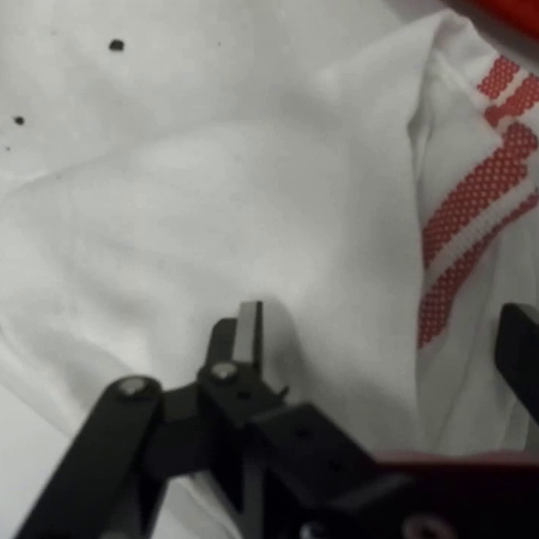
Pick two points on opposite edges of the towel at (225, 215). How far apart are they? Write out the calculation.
Actual size: about 16.8 cm
Endpoints: (6, 199), (532, 239)
Apparent size = sqrt((532 - 6)^2 + (239 - 199)^2) = 528 px
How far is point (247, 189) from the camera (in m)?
0.161
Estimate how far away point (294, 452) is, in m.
0.089
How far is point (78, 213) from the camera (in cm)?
16.4
